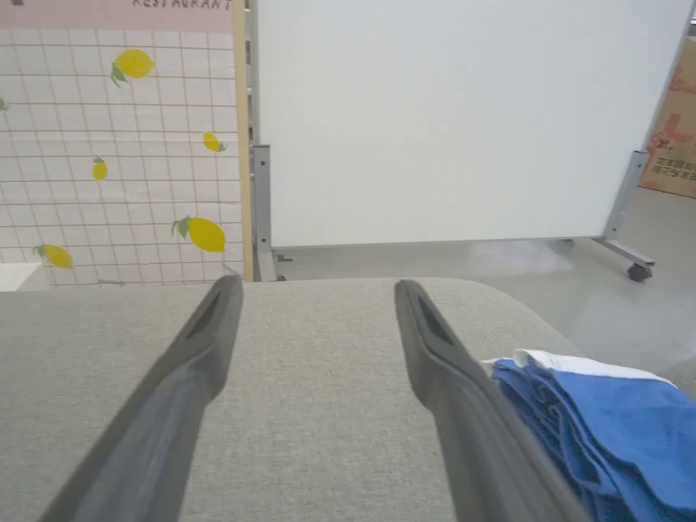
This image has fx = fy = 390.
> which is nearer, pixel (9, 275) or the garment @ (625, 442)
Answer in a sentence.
Of the two, pixel (9, 275) and the garment @ (625, 442), the one nearest the camera is the garment @ (625, 442).
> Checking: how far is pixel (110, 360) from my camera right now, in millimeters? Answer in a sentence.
The camera sees pixel (110, 360) at a depth of 275 millimeters.
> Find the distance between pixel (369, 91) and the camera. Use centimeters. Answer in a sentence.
From the viewpoint of this photo, pixel (369, 91) is 92.8 centimeters away.
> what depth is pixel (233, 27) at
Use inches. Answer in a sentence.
Pixel (233, 27) sits 26.8 inches from the camera.
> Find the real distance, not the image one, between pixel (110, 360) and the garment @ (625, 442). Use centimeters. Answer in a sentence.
Going straight from pixel (110, 360) to the garment @ (625, 442) covers 32.6 centimeters.
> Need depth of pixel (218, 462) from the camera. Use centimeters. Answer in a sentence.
Measured from the camera, pixel (218, 462) is 21.6 centimeters away.
